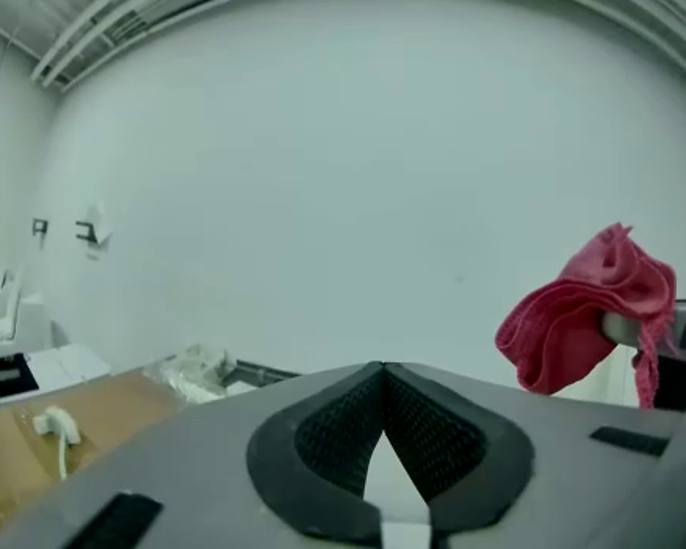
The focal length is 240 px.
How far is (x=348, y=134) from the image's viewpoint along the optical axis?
69.3 cm

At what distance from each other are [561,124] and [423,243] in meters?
0.705

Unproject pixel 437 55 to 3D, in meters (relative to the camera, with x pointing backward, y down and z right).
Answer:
(-0.622, -0.822, 0.332)

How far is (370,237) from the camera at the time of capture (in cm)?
67.6

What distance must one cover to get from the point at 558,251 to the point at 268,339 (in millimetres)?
950

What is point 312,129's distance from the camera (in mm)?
720

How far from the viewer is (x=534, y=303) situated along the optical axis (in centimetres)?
13.5

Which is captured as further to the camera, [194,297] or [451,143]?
[194,297]

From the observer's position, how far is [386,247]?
26.21 inches

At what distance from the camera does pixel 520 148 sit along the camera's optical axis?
0.567 meters

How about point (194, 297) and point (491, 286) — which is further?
point (194, 297)

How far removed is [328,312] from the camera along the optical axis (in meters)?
0.701

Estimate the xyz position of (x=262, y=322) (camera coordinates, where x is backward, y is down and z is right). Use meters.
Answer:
(-0.747, 0.153, -0.256)

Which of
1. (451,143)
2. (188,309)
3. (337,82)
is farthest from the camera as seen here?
(188,309)

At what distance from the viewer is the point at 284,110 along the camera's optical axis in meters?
0.746

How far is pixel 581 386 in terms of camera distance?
0.513 m

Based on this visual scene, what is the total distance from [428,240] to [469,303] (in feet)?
0.711

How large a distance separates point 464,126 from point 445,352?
71.4cm

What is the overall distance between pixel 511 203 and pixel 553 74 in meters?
0.664

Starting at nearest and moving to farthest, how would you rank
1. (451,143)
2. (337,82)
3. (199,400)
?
(199,400) < (451,143) < (337,82)

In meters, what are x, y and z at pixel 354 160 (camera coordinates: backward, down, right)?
(-0.687, -0.355, 0.030)

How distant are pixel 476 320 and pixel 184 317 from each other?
0.990 metres

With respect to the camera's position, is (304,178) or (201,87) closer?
(304,178)
